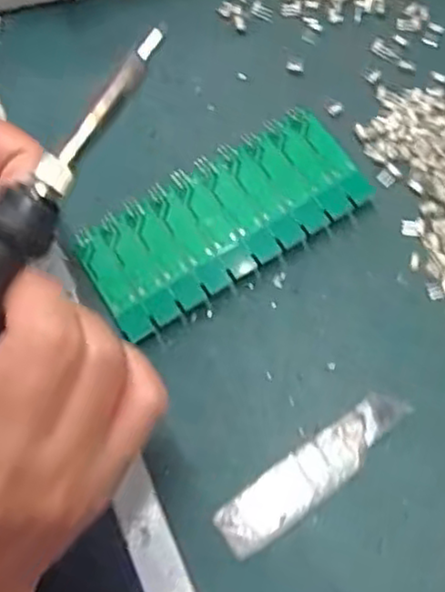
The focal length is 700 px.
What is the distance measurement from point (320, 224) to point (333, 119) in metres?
0.065

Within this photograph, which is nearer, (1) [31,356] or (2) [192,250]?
(1) [31,356]

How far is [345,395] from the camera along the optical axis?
1.067 feet

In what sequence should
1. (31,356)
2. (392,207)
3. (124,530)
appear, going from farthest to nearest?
(392,207) > (124,530) > (31,356)

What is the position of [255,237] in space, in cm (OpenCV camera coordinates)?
(1.6, -2.8, 33.8)

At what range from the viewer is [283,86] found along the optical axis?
37.3 cm

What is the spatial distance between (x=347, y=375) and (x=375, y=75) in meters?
0.164

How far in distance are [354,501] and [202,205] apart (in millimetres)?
159

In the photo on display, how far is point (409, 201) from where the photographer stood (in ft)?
1.145

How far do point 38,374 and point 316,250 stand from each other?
181 millimetres

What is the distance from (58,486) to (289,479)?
0.422 ft

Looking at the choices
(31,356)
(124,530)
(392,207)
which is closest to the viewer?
(31,356)

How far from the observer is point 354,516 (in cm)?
31.2

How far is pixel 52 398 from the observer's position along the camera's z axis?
0.202 metres

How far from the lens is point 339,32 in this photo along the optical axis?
0.380m

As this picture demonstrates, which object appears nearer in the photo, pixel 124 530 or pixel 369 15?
pixel 124 530

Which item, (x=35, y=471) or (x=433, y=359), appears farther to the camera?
(x=433, y=359)

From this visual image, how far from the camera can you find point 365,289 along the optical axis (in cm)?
34.1

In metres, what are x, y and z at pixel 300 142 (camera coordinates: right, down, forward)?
(0.041, -0.079, 0.356)

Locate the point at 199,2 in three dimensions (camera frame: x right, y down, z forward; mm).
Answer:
(-12, -164, 389)

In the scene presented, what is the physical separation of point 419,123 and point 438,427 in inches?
6.15

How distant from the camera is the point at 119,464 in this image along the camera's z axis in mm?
225

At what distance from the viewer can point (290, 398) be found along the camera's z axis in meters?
0.329
